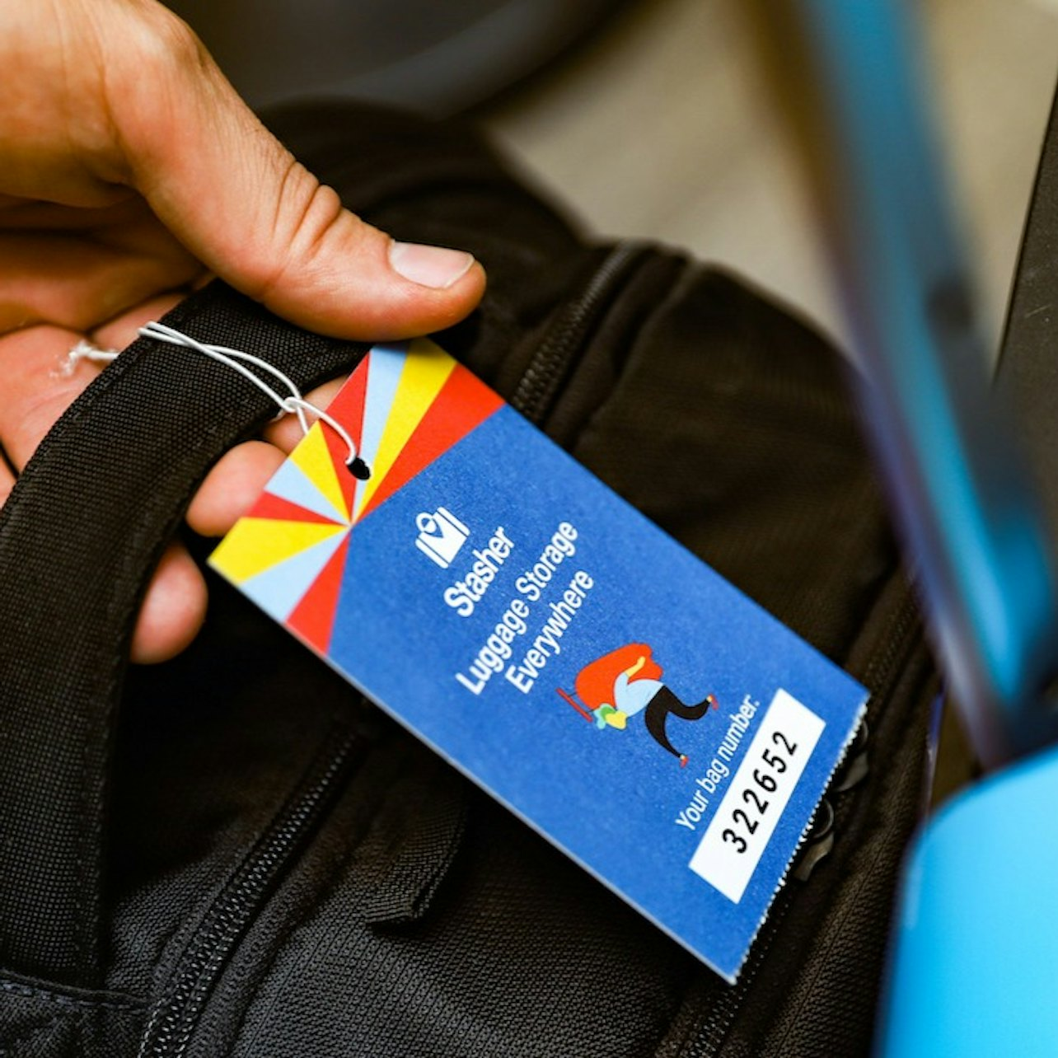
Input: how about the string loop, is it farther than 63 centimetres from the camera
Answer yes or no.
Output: No
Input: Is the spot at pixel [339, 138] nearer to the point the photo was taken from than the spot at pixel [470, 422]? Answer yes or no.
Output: No
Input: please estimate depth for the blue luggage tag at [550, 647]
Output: About 30.2 centimetres
